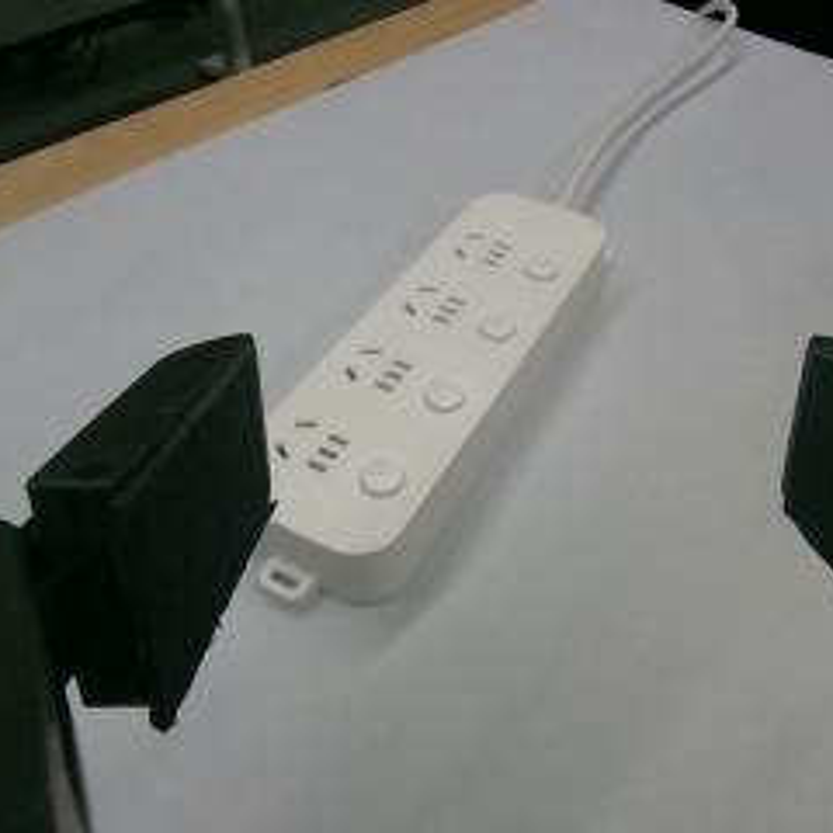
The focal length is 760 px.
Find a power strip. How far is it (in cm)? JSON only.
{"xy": [386, 428], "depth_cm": 26.9}
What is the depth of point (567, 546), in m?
0.27
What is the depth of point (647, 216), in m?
0.41
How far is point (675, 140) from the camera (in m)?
0.46
